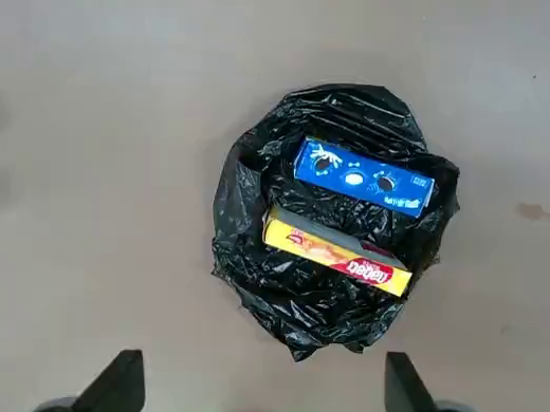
Checking: how far is the bag at pixel column 297, row 304 from my camera right now, in inches?
The depth is 23.2 inches.

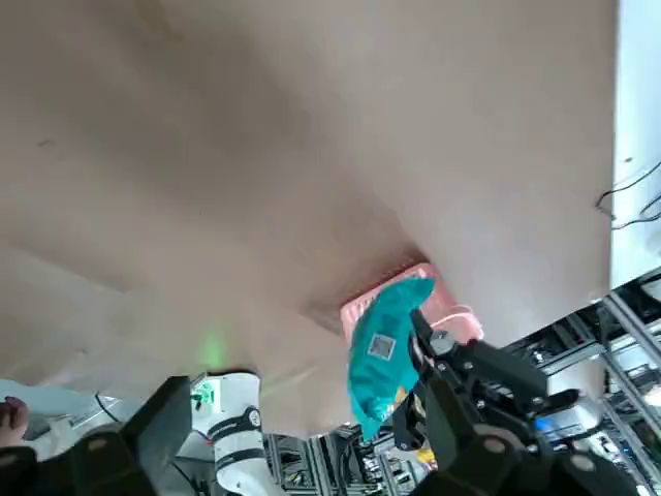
Checking: how far is the point at column 69, row 176 from my camera right now, in inches?
The depth is 19.6 inches.

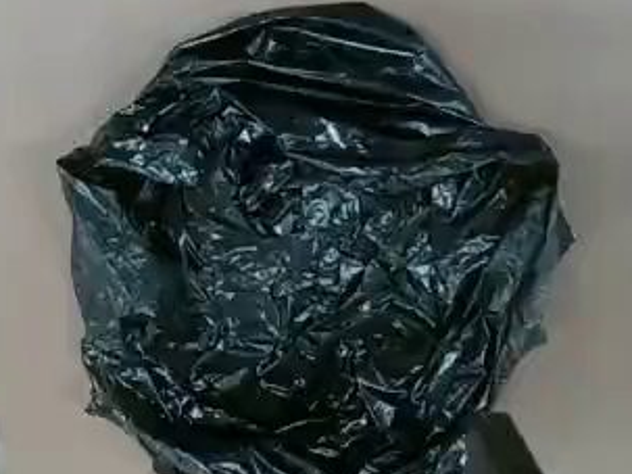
Checking: how far is the black bag at pixel column 313, row 272 from my camera right now, in inches?
The depth is 22.9 inches.

